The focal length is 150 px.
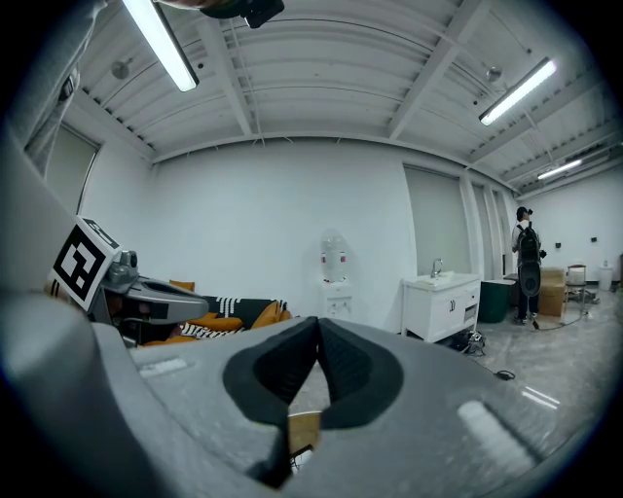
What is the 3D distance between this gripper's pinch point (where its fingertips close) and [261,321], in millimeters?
1261

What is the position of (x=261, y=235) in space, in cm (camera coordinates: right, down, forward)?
(-62.1, -9.1, 166.1)

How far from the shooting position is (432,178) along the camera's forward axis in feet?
6.728

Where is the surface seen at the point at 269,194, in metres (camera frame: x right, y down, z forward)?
(-0.558, -0.612, 1.718)

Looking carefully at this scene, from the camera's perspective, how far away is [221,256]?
5.276ft

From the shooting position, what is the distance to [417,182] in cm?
200.1

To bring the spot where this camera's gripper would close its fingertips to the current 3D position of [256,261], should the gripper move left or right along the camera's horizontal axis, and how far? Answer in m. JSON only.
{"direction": "left", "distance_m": 0.664}

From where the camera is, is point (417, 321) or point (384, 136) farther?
point (384, 136)

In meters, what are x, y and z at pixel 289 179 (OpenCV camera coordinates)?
(-0.314, -0.810, 1.753)

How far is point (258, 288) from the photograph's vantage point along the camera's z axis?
159.8 cm

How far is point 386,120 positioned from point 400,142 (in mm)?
384

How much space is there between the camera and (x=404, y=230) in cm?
177.1

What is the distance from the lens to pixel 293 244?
167.2 centimetres

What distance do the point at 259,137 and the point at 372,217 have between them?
6.050 feet

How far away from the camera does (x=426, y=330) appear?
121.4 centimetres

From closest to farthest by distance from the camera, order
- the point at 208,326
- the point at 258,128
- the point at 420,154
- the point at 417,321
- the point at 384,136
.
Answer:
1. the point at 208,326
2. the point at 417,321
3. the point at 258,128
4. the point at 384,136
5. the point at 420,154

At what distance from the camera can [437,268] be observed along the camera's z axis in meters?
1.654

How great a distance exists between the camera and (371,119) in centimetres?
159.0

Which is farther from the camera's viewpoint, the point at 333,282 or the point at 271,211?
the point at 271,211

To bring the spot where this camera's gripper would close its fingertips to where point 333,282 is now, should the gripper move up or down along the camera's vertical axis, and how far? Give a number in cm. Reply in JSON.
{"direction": "down", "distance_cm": 34.4}

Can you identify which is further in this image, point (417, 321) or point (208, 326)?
point (417, 321)

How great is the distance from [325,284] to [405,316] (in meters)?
1.186

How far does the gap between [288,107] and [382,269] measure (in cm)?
233.3

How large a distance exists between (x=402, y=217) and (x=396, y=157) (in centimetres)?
98.4

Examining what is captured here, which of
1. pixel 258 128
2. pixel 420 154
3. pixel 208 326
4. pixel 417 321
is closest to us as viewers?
pixel 208 326

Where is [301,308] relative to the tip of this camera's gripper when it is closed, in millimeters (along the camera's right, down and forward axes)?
(-144, 697, 1493)

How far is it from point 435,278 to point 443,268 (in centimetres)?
59.9
